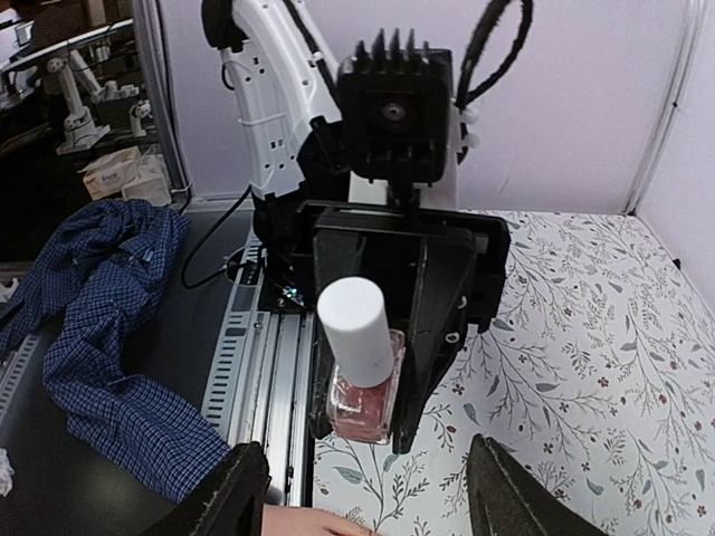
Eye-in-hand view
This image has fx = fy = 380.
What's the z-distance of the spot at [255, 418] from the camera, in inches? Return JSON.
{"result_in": 15.9}
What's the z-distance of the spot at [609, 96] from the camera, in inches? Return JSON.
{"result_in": 23.5}
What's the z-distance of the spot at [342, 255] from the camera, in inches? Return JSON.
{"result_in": 5.8}
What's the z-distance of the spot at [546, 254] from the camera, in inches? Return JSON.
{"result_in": 24.3}
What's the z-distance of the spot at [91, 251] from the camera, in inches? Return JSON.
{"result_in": 20.8}
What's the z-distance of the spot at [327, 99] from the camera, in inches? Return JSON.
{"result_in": 11.3}
